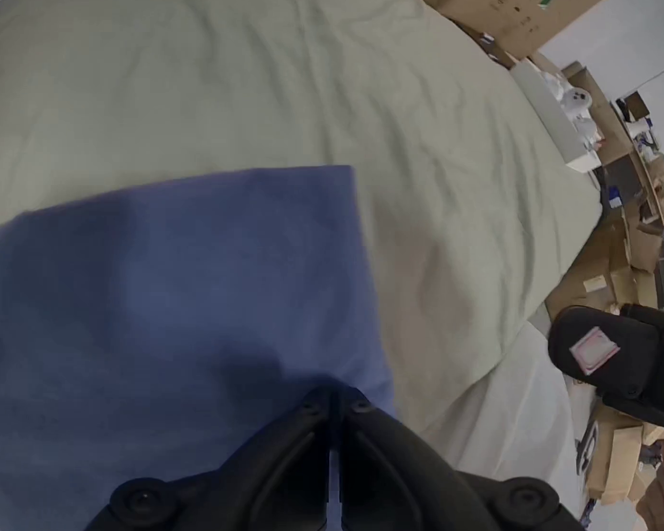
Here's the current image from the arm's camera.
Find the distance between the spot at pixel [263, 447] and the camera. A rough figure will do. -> 64 mm
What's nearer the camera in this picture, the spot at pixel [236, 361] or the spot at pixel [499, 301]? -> the spot at pixel [236, 361]
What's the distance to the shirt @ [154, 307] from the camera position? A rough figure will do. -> 114 mm
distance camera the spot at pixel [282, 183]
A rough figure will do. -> 149 mm
